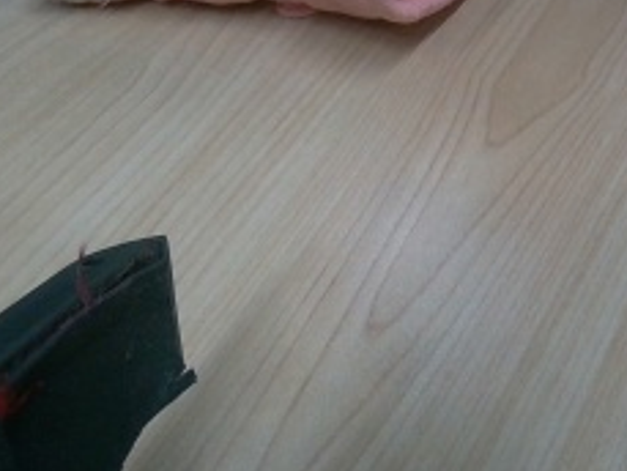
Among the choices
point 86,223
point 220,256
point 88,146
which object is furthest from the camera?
point 88,146

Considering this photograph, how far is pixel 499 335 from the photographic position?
0.400ft

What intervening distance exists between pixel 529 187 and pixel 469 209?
0.052ft

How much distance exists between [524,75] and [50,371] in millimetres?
142

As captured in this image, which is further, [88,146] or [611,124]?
[88,146]

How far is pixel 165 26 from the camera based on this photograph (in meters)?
0.236

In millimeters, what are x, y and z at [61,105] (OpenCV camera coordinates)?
(-86, -45, 224)

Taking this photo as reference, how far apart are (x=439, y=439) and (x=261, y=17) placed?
0.164m

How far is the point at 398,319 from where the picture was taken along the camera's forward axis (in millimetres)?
132

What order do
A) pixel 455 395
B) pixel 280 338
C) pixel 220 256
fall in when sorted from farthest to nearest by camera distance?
pixel 220 256 > pixel 280 338 > pixel 455 395

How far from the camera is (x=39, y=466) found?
66 millimetres

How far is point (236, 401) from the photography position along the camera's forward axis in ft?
0.441

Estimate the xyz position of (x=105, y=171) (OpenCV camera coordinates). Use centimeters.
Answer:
(-6.2, -2.0, 19.5)

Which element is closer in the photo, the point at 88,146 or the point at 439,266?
the point at 439,266

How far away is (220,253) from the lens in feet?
0.527

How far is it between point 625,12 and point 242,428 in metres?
0.156

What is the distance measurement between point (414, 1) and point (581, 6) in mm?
52

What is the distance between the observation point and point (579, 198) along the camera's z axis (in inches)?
5.27

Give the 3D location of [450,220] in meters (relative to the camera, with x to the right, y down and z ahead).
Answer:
(0.034, -0.004, 0.143)

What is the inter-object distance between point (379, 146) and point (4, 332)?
0.373 feet

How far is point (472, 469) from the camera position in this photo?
10.9 centimetres

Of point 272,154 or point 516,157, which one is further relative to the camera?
point 272,154

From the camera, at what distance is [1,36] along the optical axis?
267mm
